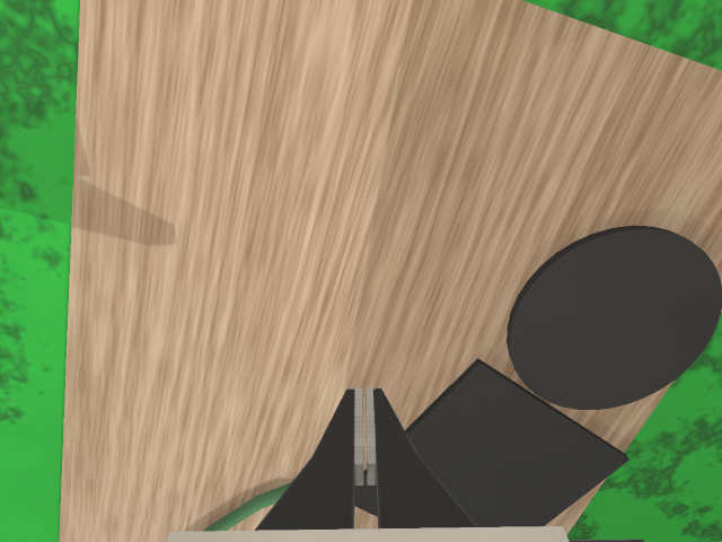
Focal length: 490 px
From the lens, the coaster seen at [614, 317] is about 198 mm away.
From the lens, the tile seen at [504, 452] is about 229 mm away.
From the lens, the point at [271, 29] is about 150 mm away.
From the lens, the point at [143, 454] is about 224 mm away.
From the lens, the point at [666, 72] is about 161 mm away.
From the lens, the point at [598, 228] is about 185 mm away.
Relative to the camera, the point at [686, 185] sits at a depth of 179 mm.
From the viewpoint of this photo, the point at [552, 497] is 244 mm away.
